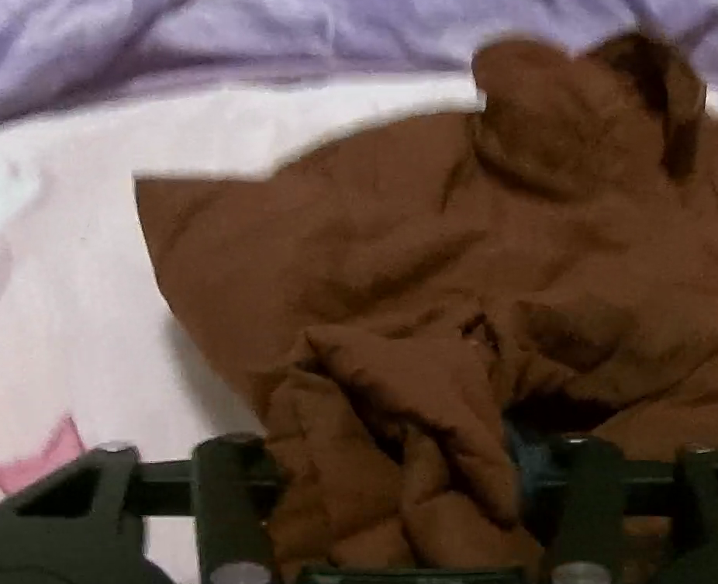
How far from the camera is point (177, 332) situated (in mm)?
202

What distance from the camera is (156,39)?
32.1 cm

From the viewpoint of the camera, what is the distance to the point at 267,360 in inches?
5.89

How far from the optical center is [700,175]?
25.3cm

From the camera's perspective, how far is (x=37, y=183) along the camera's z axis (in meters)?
0.259

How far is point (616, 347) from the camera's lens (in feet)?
0.478

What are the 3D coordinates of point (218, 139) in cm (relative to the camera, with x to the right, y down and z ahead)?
(-7.4, -7.8, 28.9)

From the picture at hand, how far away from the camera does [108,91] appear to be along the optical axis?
12.73 inches

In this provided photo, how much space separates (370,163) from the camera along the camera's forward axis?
0.223m

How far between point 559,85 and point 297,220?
14.8cm

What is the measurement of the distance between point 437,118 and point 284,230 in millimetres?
110

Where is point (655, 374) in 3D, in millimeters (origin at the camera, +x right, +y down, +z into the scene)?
(82, 24, 145)

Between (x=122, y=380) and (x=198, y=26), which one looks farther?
(x=198, y=26)

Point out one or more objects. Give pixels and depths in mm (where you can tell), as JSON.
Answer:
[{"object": "pink star", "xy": [40, 456], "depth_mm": 164}, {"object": "brown quilted jacket", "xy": [633, 262]}]

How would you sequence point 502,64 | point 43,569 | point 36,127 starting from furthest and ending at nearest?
point 36,127, point 502,64, point 43,569

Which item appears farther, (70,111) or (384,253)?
(70,111)

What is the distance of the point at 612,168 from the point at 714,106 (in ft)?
0.634
